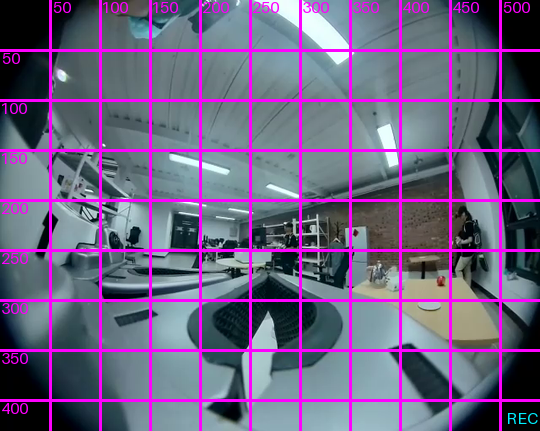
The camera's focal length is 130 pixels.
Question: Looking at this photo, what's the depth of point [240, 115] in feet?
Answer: 5.0

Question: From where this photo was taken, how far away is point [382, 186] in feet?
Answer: 8.4

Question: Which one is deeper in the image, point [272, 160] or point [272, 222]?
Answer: point [272, 222]

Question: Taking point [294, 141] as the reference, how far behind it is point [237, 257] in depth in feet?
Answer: 1.3

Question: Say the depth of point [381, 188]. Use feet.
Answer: 8.8

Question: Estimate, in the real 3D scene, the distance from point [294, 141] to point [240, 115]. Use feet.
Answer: 3.3

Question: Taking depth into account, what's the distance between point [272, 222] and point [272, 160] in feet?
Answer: 13.5

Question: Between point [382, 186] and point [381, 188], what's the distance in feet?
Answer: 0.5

